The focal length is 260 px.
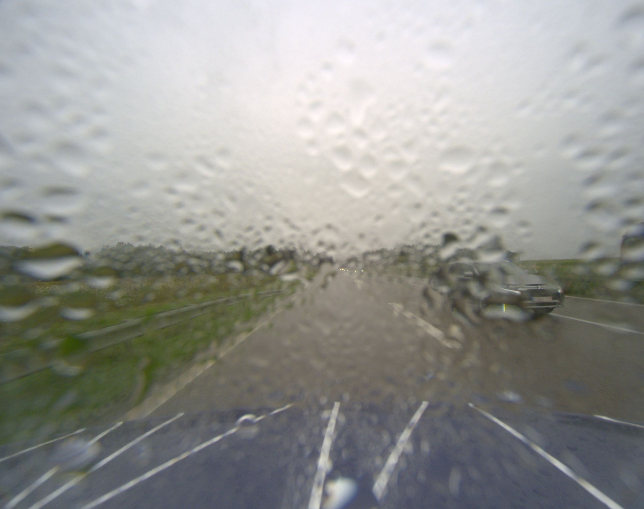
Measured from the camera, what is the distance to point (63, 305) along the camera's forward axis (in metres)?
11.0

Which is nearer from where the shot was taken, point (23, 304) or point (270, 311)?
point (270, 311)

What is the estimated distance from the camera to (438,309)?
29.6 ft

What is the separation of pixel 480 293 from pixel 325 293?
10.1 metres

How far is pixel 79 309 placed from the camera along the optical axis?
10.7 m

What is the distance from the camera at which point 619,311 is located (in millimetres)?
7361

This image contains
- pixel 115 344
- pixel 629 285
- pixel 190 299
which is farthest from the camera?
pixel 190 299

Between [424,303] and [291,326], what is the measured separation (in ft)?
19.4

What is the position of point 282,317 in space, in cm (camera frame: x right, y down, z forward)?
(-135, 220, 911)

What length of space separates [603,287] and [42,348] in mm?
18735

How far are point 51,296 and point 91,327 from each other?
16.4 feet

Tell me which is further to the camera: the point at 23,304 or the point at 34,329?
the point at 23,304

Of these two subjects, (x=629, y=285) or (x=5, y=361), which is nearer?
(x=5, y=361)

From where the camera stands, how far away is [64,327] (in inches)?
373

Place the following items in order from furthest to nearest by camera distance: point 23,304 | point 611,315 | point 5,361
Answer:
point 23,304 > point 611,315 > point 5,361

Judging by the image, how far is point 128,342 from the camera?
14.1 feet

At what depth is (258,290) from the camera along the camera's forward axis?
22.7 m

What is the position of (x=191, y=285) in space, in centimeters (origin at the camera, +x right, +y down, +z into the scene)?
(-894, 219, 1849)

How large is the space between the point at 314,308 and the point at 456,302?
5487 millimetres

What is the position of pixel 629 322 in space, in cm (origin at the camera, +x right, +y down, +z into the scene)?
(783, 171, 602)

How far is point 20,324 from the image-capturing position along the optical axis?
29.6 ft

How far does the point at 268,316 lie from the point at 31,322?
7.54m

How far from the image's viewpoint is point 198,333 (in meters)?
6.53
